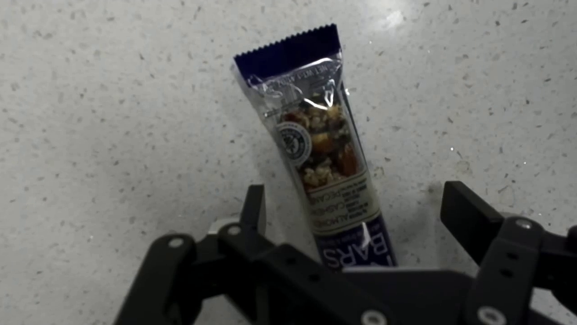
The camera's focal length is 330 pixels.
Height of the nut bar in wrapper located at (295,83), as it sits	2.0 cm.
